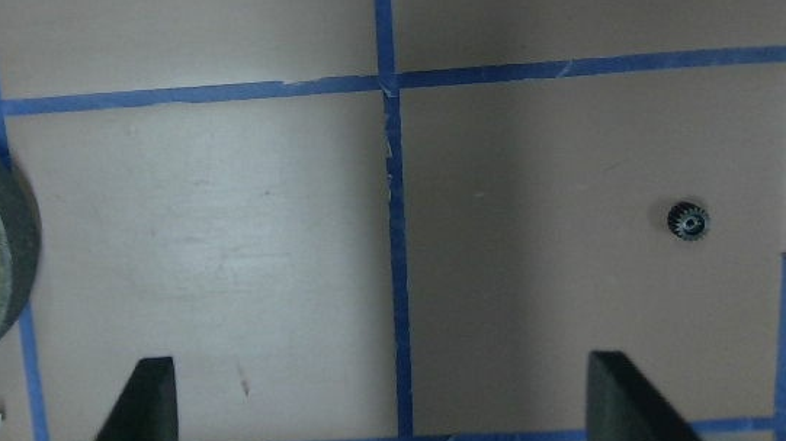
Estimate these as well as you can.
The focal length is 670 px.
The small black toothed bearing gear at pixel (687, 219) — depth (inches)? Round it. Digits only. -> 15
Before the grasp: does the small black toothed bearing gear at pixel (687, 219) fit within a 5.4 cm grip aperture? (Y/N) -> Y
